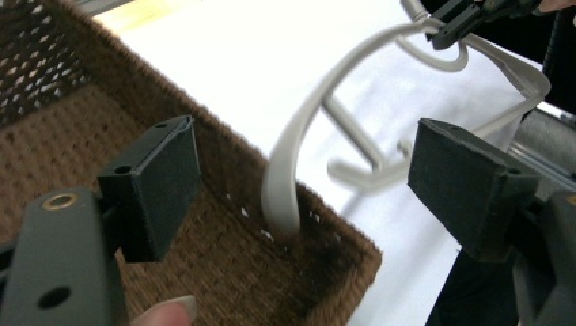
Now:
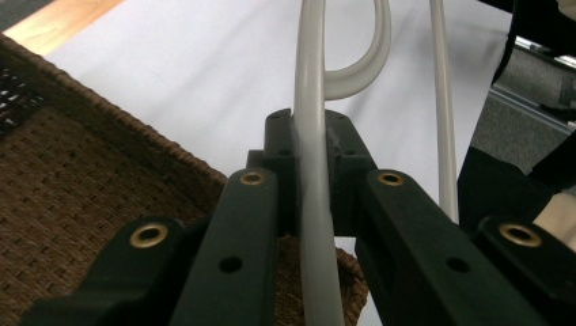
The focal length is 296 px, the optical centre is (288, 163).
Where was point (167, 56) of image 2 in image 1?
[208, 59]
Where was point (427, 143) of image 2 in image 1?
hidden
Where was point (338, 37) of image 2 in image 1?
[369, 64]
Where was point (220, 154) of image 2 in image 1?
hidden
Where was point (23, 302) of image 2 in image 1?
hidden
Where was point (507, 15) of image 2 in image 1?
[538, 67]
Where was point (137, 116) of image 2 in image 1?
hidden
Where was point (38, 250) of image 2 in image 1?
hidden
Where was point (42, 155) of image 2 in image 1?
[78, 124]
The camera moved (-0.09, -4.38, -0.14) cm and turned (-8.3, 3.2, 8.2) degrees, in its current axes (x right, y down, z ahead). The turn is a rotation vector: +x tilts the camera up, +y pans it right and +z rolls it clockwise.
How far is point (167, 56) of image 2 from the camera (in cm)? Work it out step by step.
Match in image 1: (208, 59)
Lens distortion: small
With the camera's turn undone = (208, 59) rotated by (8.3, -3.2, -8.2) degrees = (166, 21)
Shift in y = 21 − 56 = -35 px
Pixels from centre = 21 − 163 = -142 px
Depth = (focal length × move down − pixels from centre × move ahead) ÷ shift = (296 × (-4.38) − (-142) × (-0.14)) ÷ (-35) = (-1296.48 − 19.88) ÷ (-35) = -1316.36 ÷ (-35) = 37.6 cm
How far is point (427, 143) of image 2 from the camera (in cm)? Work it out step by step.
Match in image 1: hidden, so can't triangulate
Depth by eye ≈ 35.9 cm
